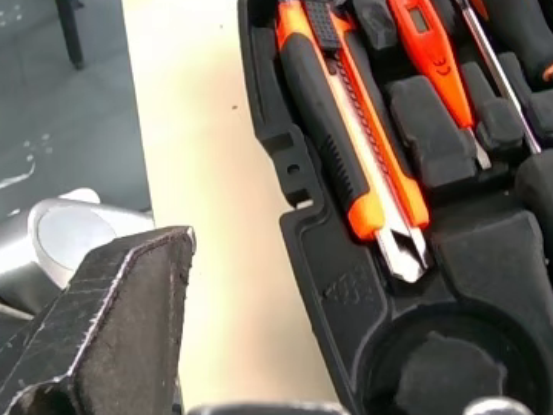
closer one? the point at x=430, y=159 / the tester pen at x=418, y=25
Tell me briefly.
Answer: Closer: the point at x=430, y=159
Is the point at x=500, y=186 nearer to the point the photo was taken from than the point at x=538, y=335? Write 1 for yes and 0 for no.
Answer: 0
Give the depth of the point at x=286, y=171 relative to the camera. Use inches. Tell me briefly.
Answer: Looks like 8.9in.
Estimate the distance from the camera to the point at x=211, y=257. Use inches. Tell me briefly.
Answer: Its depth is about 9.8in.
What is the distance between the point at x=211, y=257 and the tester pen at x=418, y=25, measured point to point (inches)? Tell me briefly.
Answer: My estimate is 5.1in.
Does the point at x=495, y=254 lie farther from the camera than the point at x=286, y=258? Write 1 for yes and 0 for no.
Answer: 0
